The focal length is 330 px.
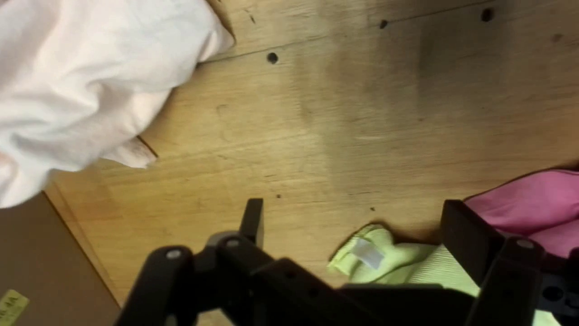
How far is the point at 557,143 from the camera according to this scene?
0.842 ft

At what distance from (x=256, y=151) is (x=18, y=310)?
0.986 feet

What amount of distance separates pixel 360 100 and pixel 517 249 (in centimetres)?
18.1

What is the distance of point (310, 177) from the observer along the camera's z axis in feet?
1.035

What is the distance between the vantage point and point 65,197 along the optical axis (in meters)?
0.397

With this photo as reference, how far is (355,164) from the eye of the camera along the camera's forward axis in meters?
0.300

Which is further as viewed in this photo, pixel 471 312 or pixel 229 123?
pixel 229 123

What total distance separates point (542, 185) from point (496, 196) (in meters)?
0.033

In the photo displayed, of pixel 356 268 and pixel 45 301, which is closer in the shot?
pixel 356 268

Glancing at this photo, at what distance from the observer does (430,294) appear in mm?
93

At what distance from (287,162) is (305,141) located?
28 millimetres

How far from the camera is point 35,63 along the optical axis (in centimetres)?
24.6

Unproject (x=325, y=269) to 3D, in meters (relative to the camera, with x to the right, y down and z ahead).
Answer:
(0.038, 0.114, 0.362)

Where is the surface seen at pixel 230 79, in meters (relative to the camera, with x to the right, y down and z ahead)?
(-0.052, -0.074, 0.288)

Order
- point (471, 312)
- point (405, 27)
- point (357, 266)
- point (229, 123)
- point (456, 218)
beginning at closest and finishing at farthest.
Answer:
point (471, 312), point (456, 218), point (405, 27), point (229, 123), point (357, 266)

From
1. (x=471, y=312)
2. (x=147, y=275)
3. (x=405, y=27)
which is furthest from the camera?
(x=405, y=27)

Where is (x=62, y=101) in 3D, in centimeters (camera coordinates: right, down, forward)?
(-17.2, -4.8, 25.1)

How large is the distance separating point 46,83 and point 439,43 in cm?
29.3

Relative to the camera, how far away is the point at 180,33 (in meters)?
0.245

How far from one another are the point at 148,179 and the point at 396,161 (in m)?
0.256

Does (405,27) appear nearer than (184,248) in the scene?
No

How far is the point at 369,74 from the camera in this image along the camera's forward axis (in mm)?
262

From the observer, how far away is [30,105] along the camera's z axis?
246 millimetres
